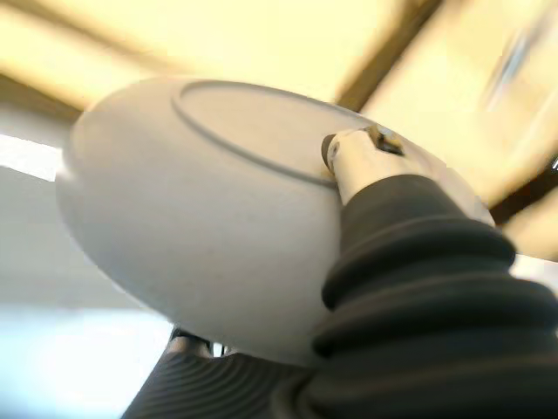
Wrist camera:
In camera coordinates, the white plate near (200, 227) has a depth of 7.7 cm.
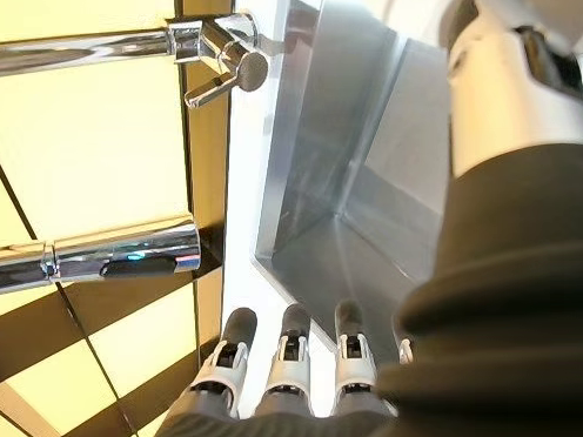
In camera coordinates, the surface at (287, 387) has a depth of 9.9 cm.
